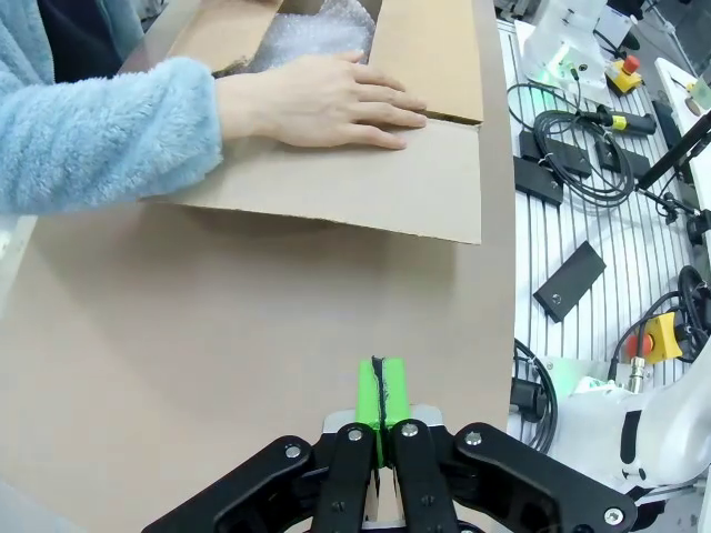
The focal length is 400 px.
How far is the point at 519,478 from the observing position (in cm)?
8.1

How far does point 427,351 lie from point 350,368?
0.254ft

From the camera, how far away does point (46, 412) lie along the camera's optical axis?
1.083 feet

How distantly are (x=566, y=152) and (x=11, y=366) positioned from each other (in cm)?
93.1

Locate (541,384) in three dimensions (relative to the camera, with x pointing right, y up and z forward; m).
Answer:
(0.260, -0.156, 0.499)

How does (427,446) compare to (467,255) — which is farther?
(467,255)

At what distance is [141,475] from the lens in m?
0.322

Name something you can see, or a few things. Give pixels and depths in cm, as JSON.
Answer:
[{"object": "cardboard box", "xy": [332, 183], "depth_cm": 33.1}]

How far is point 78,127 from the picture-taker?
0.231 metres

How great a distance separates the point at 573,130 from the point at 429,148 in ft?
1.803

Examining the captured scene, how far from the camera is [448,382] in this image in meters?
0.379

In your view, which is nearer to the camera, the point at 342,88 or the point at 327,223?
the point at 342,88

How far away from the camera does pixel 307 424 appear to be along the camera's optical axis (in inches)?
14.02

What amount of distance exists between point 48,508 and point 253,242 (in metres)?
0.391

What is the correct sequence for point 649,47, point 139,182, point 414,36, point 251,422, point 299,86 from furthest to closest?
1. point 649,47
2. point 414,36
3. point 251,422
4. point 299,86
5. point 139,182

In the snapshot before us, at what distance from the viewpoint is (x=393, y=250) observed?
0.423 m

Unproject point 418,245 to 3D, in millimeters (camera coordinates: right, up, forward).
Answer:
(70, 28, 427)

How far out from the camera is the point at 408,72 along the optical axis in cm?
38.7
